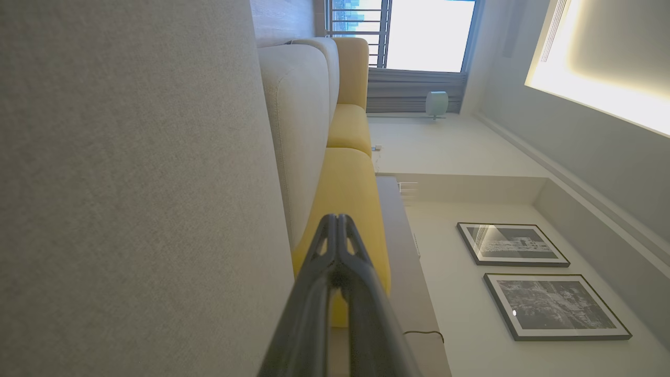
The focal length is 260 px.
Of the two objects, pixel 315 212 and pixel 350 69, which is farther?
pixel 350 69

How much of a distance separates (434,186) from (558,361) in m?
1.408

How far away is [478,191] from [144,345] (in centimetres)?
253.6

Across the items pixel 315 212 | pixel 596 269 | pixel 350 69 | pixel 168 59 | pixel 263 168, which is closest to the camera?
pixel 168 59

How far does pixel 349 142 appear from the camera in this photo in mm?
1867

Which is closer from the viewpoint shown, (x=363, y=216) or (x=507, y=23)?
(x=363, y=216)

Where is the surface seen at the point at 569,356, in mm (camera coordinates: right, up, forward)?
(1150, -774, 1186)

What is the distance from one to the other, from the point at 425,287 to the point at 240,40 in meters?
1.171

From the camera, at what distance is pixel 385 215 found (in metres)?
1.644

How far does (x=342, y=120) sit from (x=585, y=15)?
228.9cm

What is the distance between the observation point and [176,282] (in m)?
0.188

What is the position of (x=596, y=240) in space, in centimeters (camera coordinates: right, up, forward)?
(183.6, -28.4, 171.5)

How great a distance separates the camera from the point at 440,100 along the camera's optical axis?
3279 millimetres

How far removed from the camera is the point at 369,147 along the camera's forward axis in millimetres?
1905

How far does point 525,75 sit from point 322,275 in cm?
378.2

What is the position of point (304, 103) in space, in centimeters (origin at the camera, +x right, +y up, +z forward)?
(-9.4, 29.2, 77.3)

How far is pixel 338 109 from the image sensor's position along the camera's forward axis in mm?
2598

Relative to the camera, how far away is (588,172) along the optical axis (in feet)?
6.680

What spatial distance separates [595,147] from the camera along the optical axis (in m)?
1.973

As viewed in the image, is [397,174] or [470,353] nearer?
[470,353]

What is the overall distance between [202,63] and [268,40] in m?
1.557

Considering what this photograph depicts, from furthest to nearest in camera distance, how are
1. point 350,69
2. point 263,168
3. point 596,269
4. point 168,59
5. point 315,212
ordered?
point 350,69
point 596,269
point 315,212
point 263,168
point 168,59

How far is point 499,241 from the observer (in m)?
1.867
